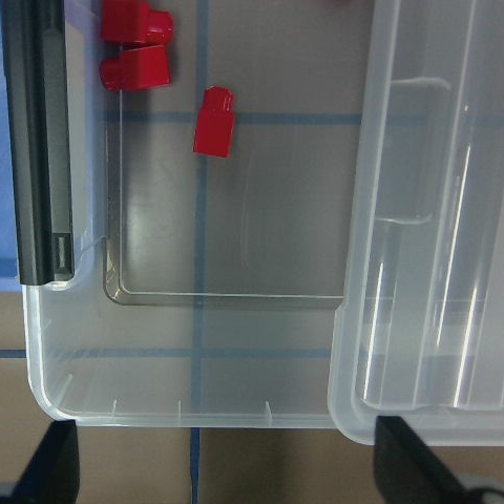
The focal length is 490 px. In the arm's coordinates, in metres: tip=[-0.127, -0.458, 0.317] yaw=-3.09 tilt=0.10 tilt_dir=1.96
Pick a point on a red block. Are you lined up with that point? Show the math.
Red block: pixel (214, 120)
Where the gripper would land: (188, 243)
Offset right in the picture ~ 0.023 m
Offset up in the picture ~ 0.113 m
Picture right, in the arm's axes = (cos(yaw), sin(yaw)) = (cos(-3.09), sin(-3.09)) = (-0.999, -0.052)
Picture up, in the arm's axes = (-sin(yaw), cos(yaw)) = (0.052, -0.999)
Move = offset right * picture right + offset up * picture up = 0.023 * (-0.999, -0.052) + 0.113 * (0.052, -0.999) = (-0.017, -0.114) m
New position = tip + move = (-0.127, -0.458) + (-0.017, -0.114) = (-0.144, -0.572) m
Length of the move = sqrt((-0.017)**2 + (-0.114)**2) = 0.115 m
Lined up (within 0.02 m)? 0.115 >= 0.02, so no
